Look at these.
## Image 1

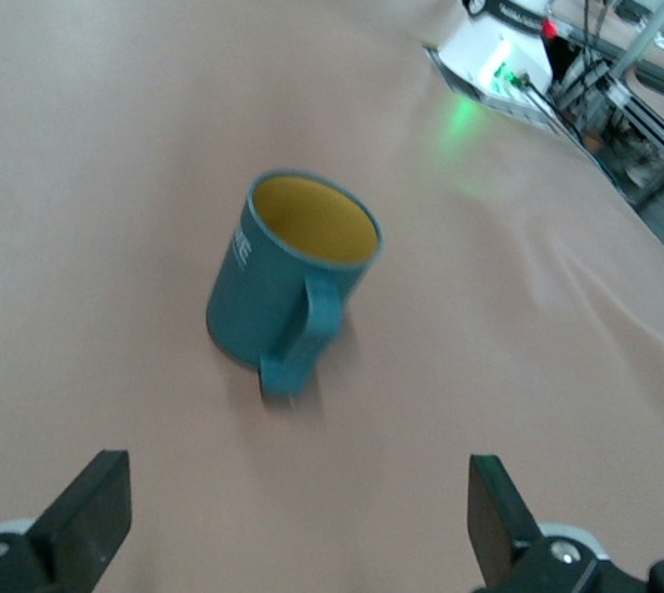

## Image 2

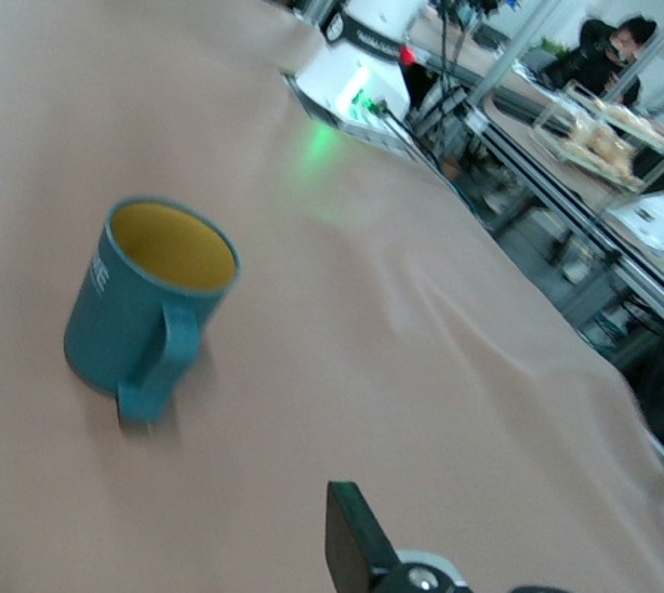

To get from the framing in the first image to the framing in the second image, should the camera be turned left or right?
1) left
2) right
2
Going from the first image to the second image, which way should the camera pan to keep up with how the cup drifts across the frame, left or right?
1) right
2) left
2
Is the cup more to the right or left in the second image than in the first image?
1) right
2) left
2
